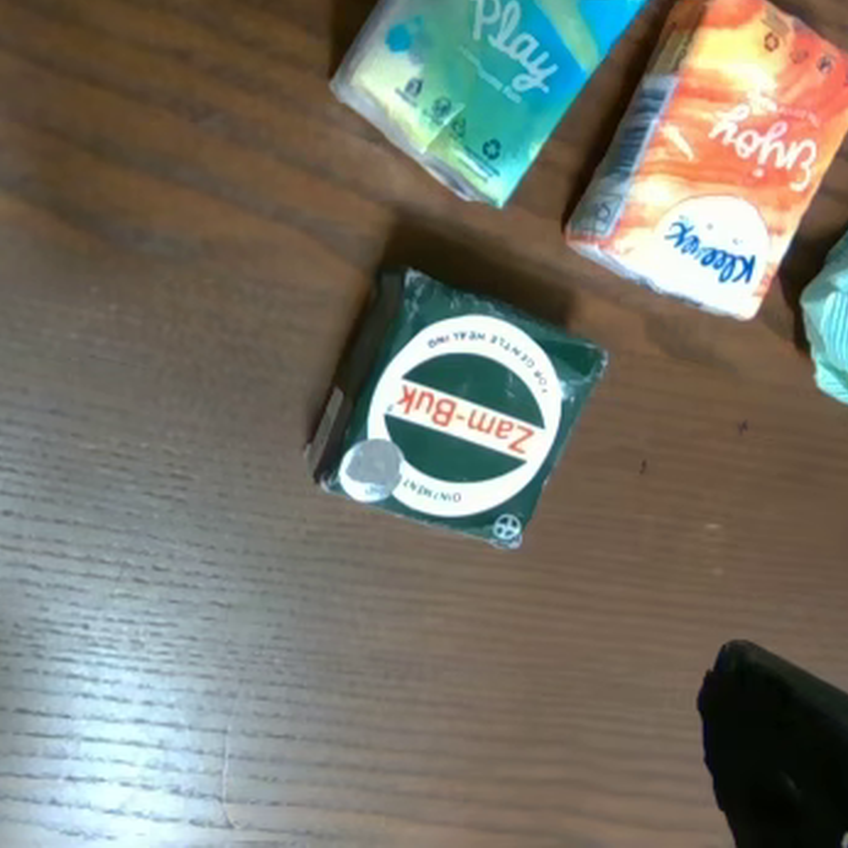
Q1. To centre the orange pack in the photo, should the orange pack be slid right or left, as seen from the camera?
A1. left

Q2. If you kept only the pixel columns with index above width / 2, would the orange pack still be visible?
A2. yes

